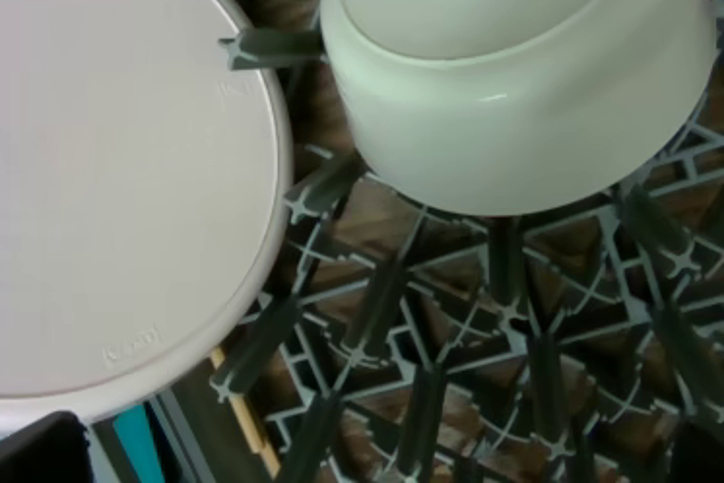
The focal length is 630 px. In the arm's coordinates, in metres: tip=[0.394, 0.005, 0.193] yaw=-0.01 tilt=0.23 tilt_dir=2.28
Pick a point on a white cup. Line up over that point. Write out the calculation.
White cup: pixel (519, 16)
Going straight down, the gripper lands at: (446, 190)
Error right in the picture: about 0.022 m
Error up in the picture: about 0.068 m
Picture right, in the arm's axes = (cos(yaw), sin(yaw)) = (cos(-0.01), sin(-0.01)) = (1.000, -0.010)
Picture up, in the arm's axes = (-sin(yaw), cos(yaw)) = (0.010, 1.000)
Move = error right * picture right + error up * picture up = 0.022 * (1.000, -0.010) + 0.068 * (0.010, 1.000) = (0.023, 0.068) m
Target = tip + move = (0.394, 0.005) + (0.023, 0.068) = (0.417, 0.073) m
Length of the move = sqrt(0.023^2 + 0.068^2) = 0.072 m
Lined up before moving (within 0.02 m)? 0.072 >= 0.02, so no
